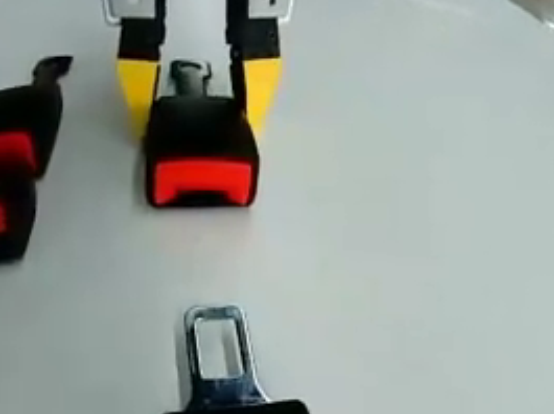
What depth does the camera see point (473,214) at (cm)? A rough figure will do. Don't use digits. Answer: Twenty-five centimetres
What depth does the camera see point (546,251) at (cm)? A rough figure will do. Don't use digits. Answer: Twenty-four centimetres
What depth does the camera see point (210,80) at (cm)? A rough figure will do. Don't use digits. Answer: Thirty-one centimetres
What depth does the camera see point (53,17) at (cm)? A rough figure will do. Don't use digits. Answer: Forty-two centimetres
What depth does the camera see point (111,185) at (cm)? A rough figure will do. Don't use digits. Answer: Twenty-one centimetres
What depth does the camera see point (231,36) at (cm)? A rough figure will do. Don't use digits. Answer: Twenty-three centimetres
